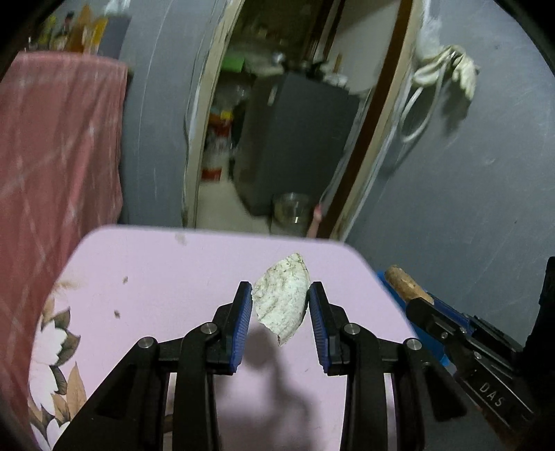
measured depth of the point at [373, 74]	0.91 m
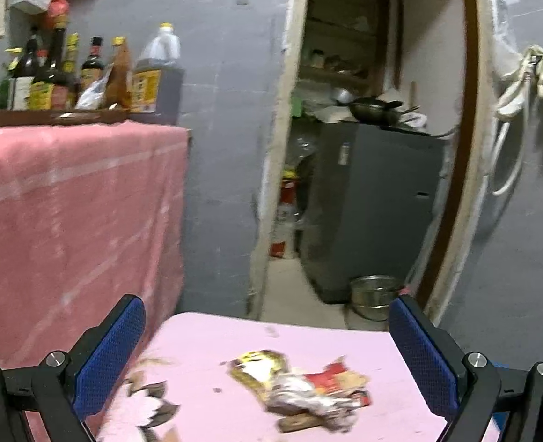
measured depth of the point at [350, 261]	1.28 m
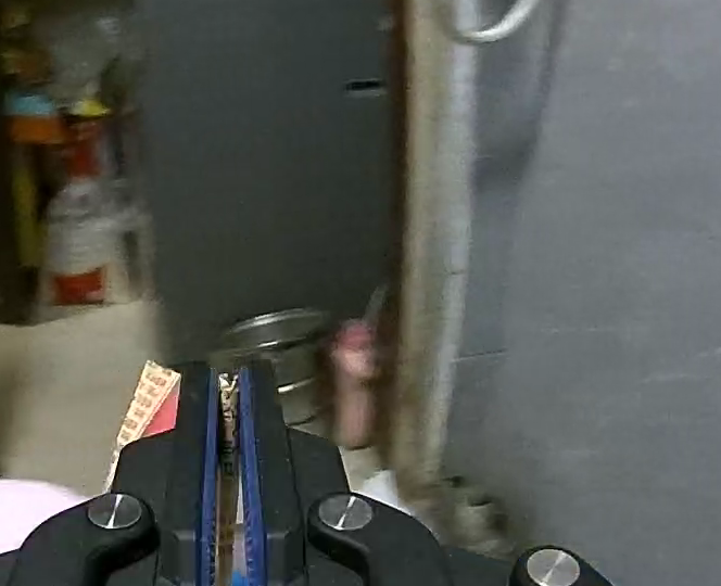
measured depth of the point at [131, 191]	1.66 m
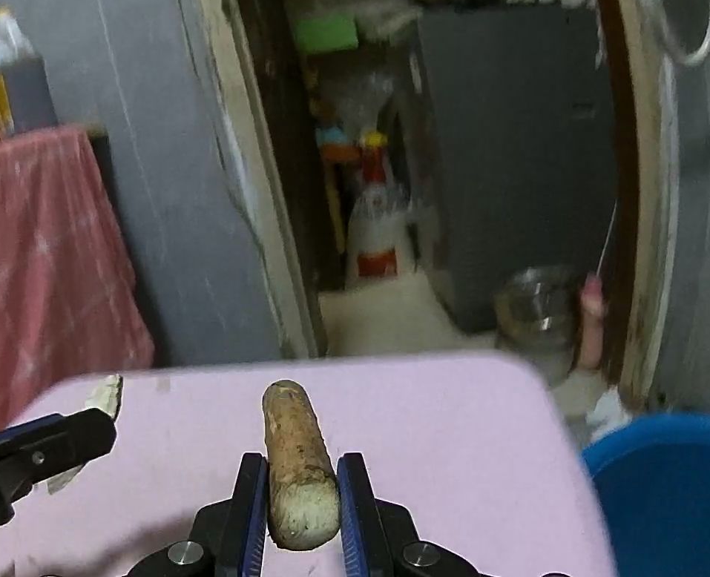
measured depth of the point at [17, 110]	0.48 m
